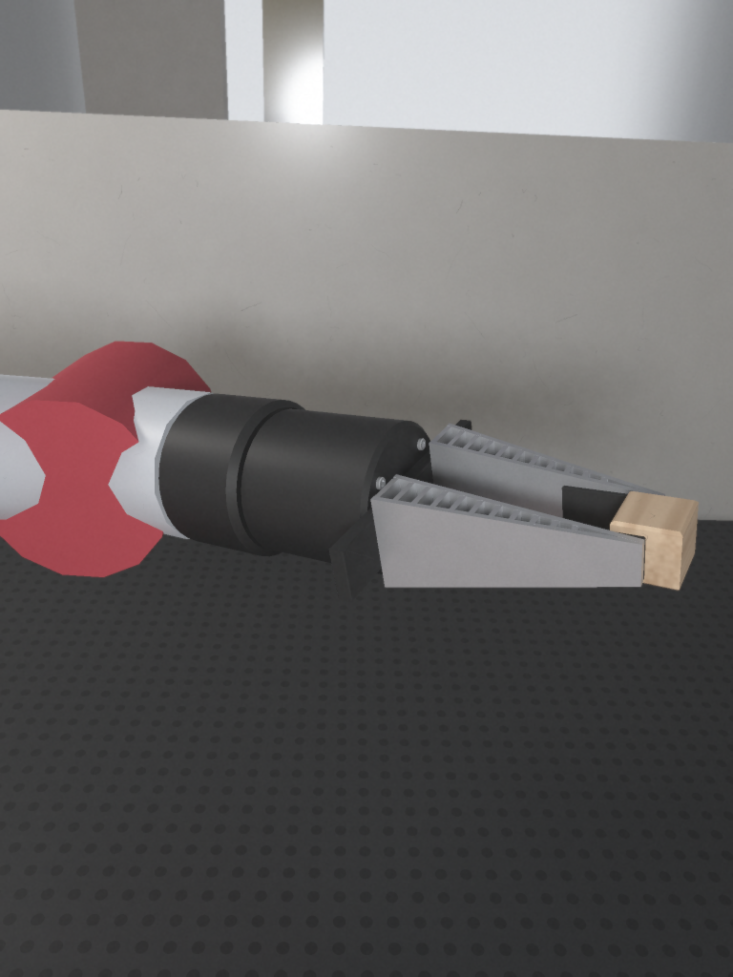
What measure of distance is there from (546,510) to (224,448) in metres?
0.131

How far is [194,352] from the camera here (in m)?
0.797

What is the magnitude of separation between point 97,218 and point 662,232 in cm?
55.8

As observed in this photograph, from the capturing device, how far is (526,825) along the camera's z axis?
1.587 ft

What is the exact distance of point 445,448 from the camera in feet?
0.983

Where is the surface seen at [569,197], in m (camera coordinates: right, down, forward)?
(0.198, -0.284, 0.736)

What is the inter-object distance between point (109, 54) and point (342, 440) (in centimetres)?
336.9

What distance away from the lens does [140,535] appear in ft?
1.169

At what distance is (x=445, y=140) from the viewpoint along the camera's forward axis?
0.712 meters

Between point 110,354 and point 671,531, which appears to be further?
point 110,354

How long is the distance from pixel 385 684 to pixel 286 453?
348 millimetres

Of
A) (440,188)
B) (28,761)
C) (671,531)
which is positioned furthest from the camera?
(440,188)

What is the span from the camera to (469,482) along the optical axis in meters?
0.301

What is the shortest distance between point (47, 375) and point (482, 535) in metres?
0.678

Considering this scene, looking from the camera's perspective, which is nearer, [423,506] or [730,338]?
[423,506]

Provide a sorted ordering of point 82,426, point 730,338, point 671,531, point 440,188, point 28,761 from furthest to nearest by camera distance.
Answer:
point 730,338 > point 440,188 > point 28,761 > point 82,426 > point 671,531

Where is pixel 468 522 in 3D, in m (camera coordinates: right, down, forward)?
(0.035, 0.012, 0.259)

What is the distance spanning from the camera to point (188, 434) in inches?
12.69

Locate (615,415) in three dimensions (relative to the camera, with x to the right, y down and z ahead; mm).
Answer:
(276, -81, 837)

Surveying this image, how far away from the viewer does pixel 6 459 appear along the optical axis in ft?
1.101

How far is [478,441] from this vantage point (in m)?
0.305

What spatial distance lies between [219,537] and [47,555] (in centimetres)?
9.9

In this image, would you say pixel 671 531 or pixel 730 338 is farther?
pixel 730 338
